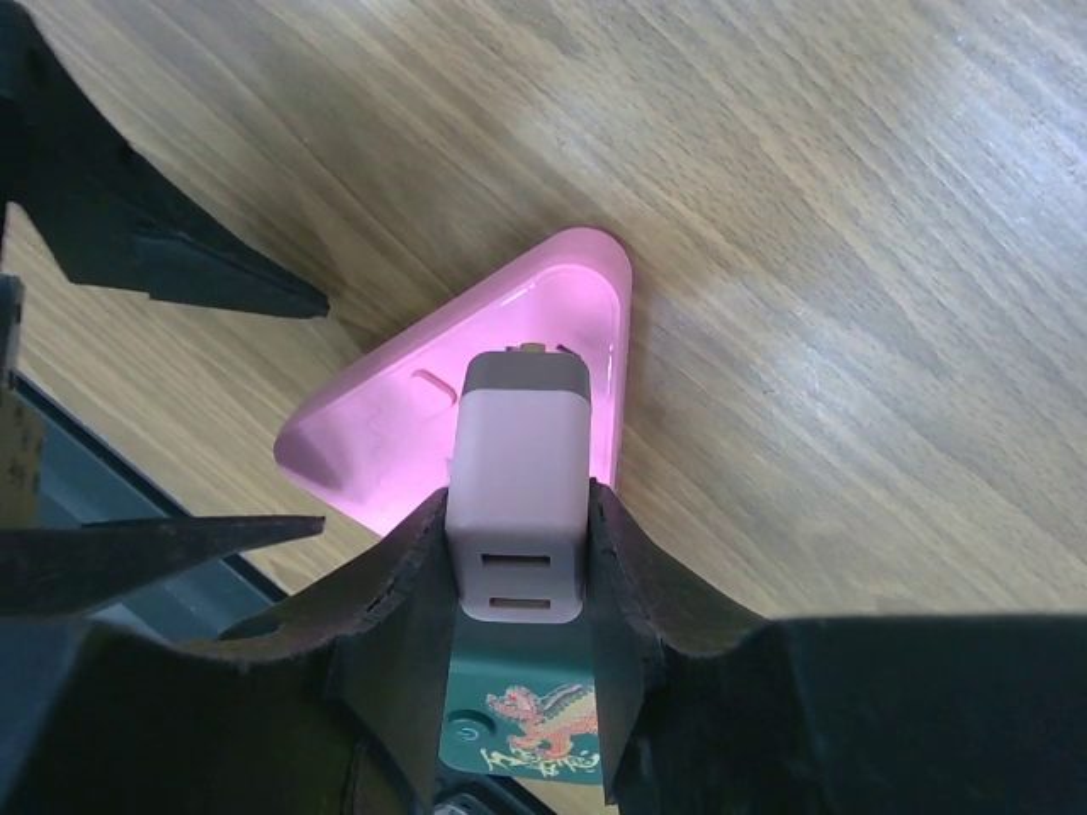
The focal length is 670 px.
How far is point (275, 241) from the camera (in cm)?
24.7
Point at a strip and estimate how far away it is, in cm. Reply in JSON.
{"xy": [382, 438], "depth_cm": 21.8}
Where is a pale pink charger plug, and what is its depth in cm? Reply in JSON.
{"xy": [522, 493], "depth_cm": 12.2}
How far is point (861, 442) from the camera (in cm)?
20.6
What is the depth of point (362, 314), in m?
0.251
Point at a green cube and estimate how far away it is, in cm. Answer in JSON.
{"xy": [518, 730], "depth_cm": 19.0}
